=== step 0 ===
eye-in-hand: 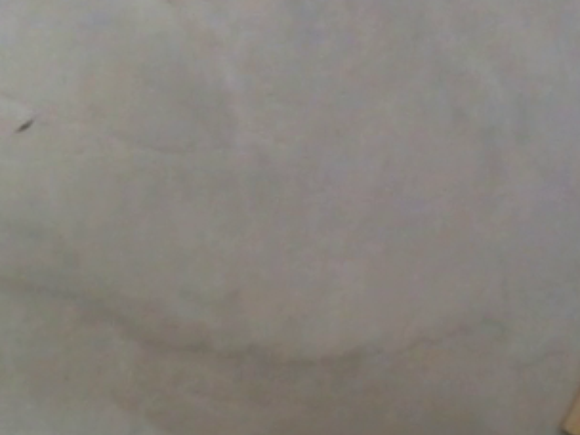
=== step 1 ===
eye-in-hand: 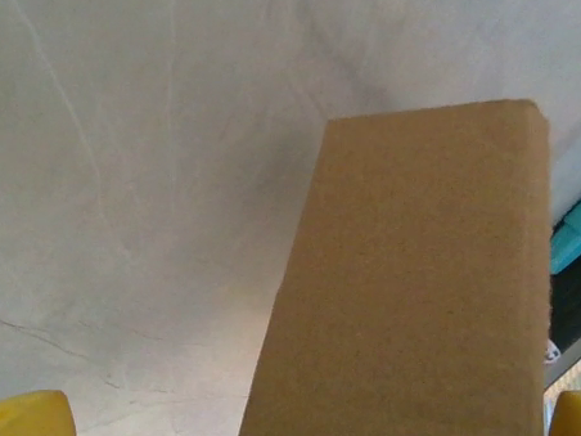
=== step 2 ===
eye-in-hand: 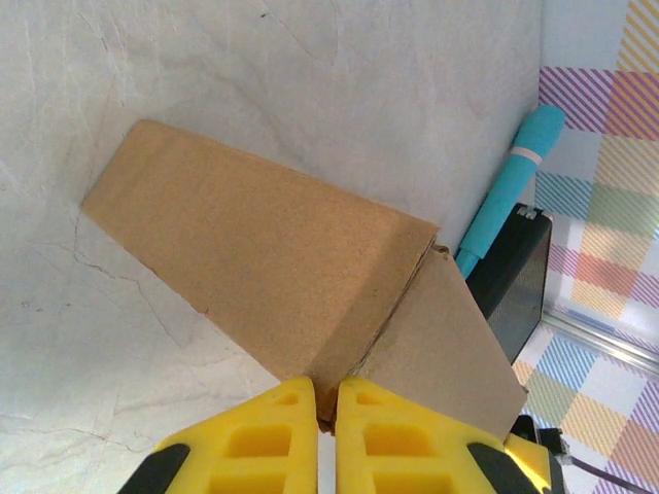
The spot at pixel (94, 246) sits 19.5 centimeters from the camera.
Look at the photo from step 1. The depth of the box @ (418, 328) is 8.4 centimeters.
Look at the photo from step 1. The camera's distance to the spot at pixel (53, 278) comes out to 12.6 centimeters.
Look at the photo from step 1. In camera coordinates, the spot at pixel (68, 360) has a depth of 15.0 centimeters.
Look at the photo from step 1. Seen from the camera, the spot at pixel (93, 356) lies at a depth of 15.6 centimeters.
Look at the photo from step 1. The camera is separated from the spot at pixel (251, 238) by 16.3 centimeters.
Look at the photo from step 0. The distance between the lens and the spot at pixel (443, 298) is 29.9 centimeters.
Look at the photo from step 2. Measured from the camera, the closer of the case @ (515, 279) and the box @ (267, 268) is the box.
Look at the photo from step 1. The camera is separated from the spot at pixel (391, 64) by 14.7 centimeters.
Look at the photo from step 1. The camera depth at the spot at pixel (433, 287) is 8.7 centimeters.
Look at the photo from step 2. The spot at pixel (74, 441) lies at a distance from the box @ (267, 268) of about 19.8 centimeters.
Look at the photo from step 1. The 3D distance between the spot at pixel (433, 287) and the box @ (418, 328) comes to 0.8 centimeters.
